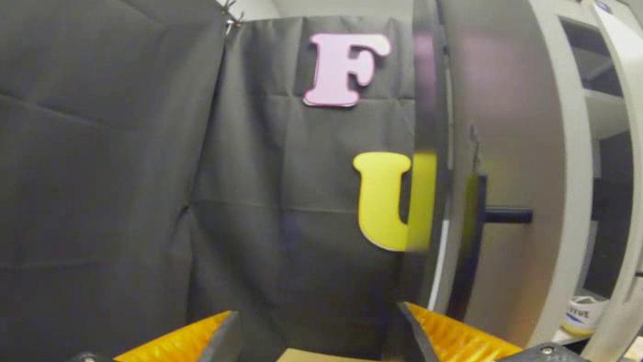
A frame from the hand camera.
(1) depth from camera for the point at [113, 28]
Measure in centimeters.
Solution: 52.1cm.
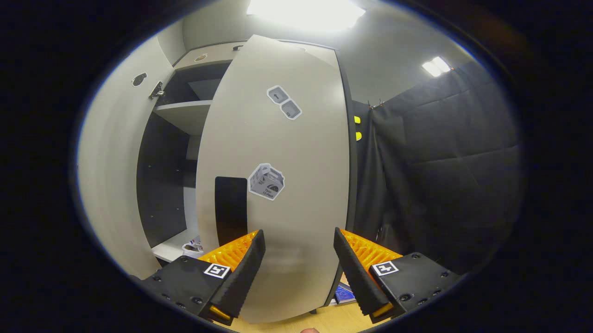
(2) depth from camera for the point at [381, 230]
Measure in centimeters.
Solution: 83.6cm.
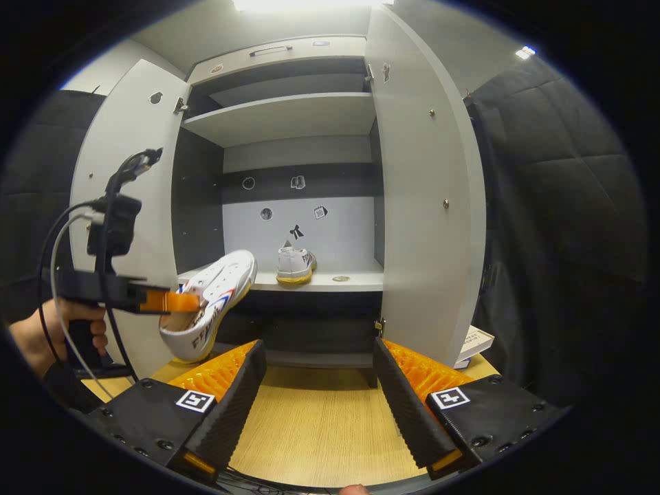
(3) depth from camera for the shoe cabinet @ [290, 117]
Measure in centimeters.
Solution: 42.8cm.
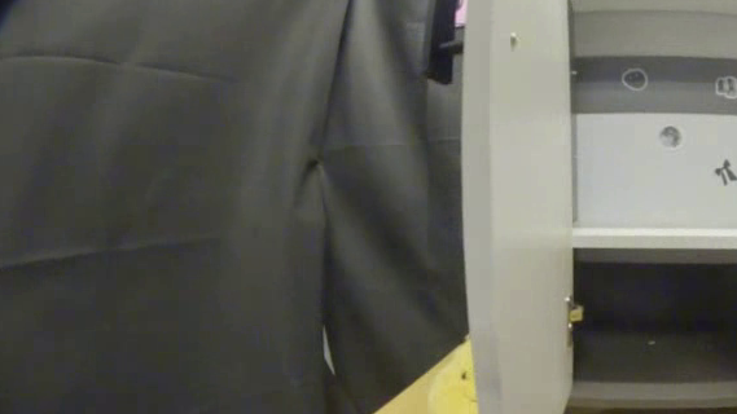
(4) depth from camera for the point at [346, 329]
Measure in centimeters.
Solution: 103.9cm.
